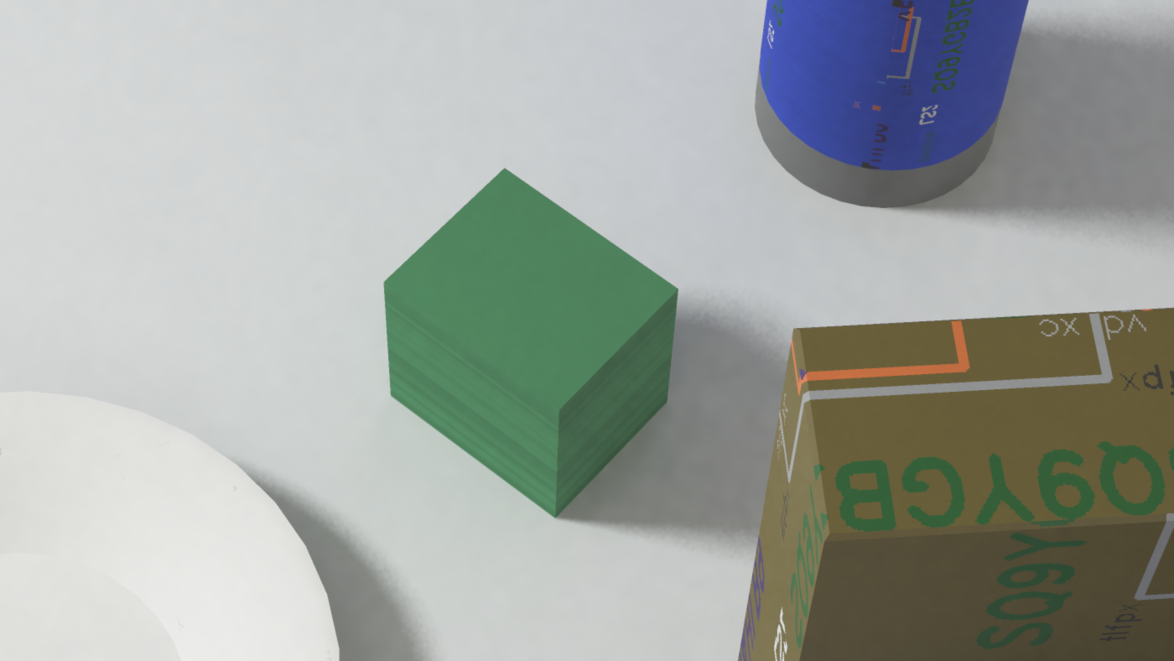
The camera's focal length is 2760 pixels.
Question: From the camera, how far is the point at (571, 627)?
Answer: ~584mm

Question: Looking at this photo, what's the depth of the block at (529, 340)?
Answer: ~568mm

Question: Is the separation between the point at (612, 293) and the camera under 1000mm? Reply YES or NO.
Answer: YES

Question: How far away from the viewer does the point at (762, 484) sit?
Answer: ~604mm

